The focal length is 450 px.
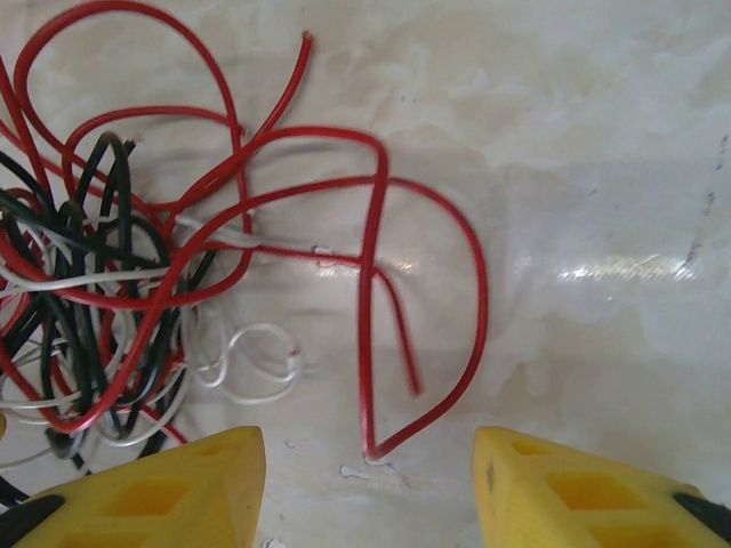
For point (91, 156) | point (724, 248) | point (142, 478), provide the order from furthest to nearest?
point (91, 156) > point (724, 248) > point (142, 478)

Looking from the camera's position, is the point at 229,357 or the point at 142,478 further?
the point at 229,357

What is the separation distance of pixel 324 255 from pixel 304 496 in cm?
8.9

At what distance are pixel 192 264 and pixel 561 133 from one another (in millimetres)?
134

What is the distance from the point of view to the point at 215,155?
16.6 centimetres

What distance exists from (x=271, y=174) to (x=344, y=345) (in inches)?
2.62

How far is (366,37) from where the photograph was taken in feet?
0.497

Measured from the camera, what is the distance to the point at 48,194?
15.4 centimetres

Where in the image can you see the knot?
[104, 308]

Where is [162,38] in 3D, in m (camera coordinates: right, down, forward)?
(-0.077, -0.091, 0.169)

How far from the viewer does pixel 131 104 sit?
17.3 cm

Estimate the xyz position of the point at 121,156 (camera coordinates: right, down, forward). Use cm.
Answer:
(-8.0, -4.0, 14.7)

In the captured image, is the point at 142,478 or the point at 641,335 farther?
the point at 641,335

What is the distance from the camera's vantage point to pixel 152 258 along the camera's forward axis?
0.164 m

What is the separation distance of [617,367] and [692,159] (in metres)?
0.066

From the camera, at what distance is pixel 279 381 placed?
0.164 m

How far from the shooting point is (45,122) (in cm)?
18.2

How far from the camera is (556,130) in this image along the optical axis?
0.140 m
